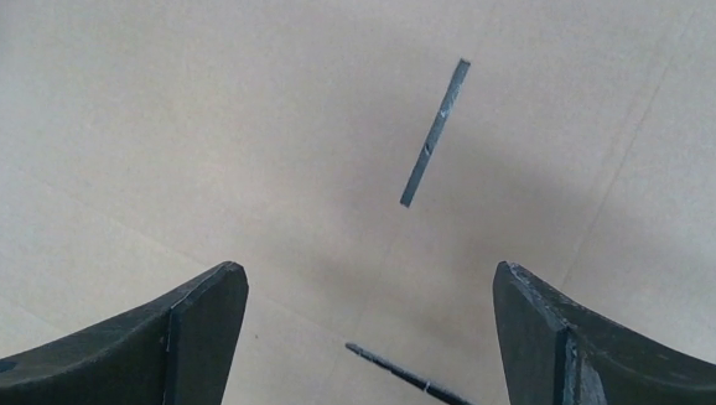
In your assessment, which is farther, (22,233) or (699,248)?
(22,233)

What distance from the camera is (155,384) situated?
0.096 m

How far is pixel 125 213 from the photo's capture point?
0.244 m

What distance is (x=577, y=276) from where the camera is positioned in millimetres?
194

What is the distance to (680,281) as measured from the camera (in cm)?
18.4

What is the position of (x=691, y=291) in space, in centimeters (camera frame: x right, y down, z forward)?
(12.0, 3.2, 18.3)

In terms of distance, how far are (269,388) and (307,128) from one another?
11.0 centimetres

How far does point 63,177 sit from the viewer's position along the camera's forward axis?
0.252 metres

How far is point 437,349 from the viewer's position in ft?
0.683

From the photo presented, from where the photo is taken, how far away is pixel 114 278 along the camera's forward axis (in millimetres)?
246

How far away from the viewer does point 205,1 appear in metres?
0.231

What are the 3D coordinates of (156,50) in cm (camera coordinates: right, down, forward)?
(-8.6, -6.5, 23.7)

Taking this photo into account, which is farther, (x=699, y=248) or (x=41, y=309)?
(x=41, y=309)

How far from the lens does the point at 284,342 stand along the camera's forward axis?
225mm

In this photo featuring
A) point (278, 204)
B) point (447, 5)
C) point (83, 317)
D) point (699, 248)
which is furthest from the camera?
point (83, 317)

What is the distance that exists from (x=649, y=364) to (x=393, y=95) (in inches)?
6.06

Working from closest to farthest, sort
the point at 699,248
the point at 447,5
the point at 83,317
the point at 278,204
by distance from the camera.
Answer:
the point at 699,248 → the point at 447,5 → the point at 278,204 → the point at 83,317

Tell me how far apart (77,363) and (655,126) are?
7.40 inches

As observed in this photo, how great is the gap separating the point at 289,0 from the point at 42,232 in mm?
155

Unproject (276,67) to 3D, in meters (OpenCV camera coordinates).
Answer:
(-0.033, -0.055, 0.223)

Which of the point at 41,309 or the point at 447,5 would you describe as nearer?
the point at 447,5

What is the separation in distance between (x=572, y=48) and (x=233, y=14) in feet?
0.447

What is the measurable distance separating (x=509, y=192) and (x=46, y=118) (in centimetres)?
20.9
